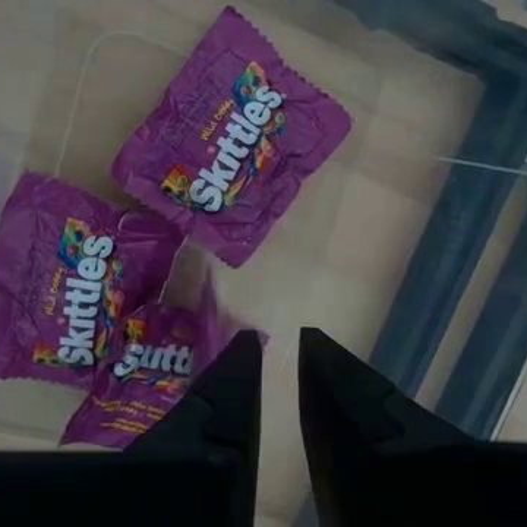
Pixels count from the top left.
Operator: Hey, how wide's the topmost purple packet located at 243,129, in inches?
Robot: 2.7 in
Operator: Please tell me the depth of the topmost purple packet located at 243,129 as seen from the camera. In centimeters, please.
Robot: 19.1 cm
